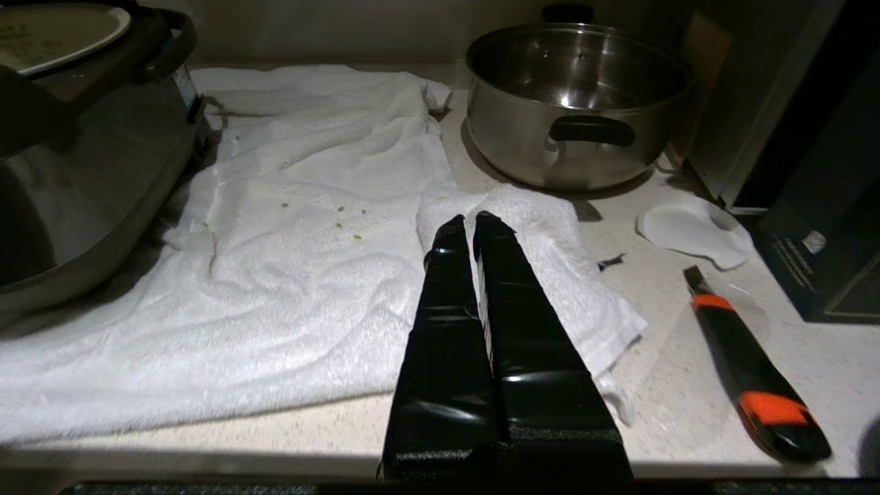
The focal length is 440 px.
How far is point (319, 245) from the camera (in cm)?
43.2
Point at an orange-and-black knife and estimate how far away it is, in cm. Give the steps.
Location: (753, 372)
Edges: (724, 387), (767, 356)
Apparent size = √((767 − 724)² + (387 − 356)²) = 53 px
Physical size ≈ 4.0 cm
Depth = focal length × physical size / apparent size = 440 × 4.0 / 53 = 33.2 cm
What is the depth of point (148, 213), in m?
0.41
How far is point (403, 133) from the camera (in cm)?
58.1
